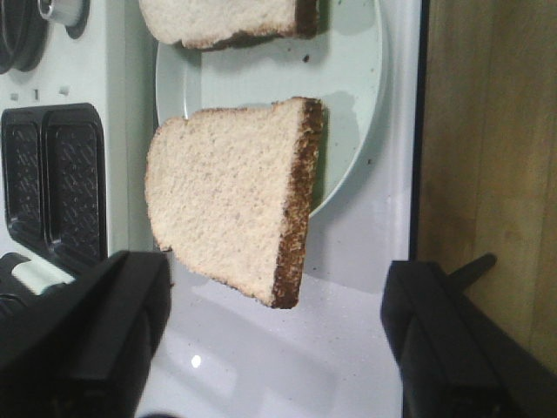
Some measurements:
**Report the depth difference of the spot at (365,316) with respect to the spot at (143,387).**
5.5 inches

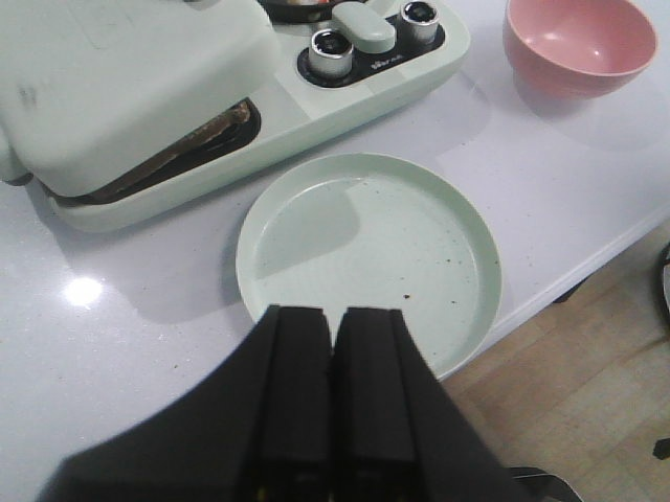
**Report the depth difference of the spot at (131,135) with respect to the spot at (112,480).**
8.9 inches

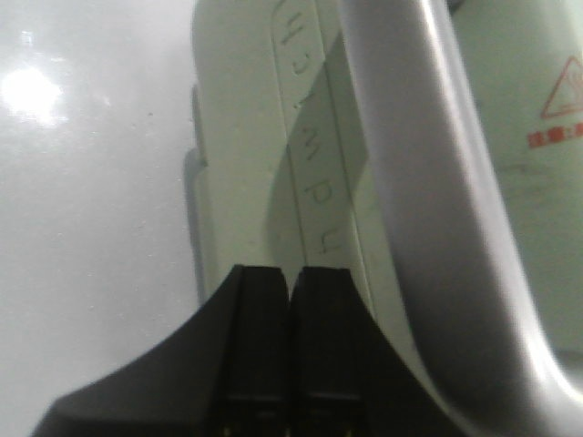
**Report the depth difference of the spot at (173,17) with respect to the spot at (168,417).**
11.3 inches

